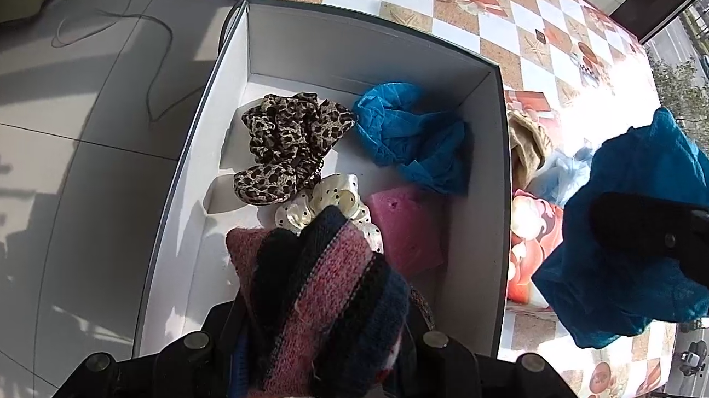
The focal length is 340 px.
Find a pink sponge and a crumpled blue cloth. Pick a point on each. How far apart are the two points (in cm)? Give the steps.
Pink sponge: pixel (410, 224), depth ≈ 25.8 cm
Crumpled blue cloth: pixel (405, 131), depth ≈ 27.1 cm
Gap across the image ≈ 7.6 cm
Depth gap = 27.1 - 25.8 = 1.3 cm
Distance = √(gap across the image² + depth gap²) = √(7.6² + 1.3²) = 7.7 cm
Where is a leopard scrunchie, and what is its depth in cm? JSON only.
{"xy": [290, 136], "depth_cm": 24.1}
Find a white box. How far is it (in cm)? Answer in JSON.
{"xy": [367, 44], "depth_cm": 24.3}
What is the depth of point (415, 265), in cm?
25.2
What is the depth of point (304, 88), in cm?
30.1
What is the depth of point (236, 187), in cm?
22.8
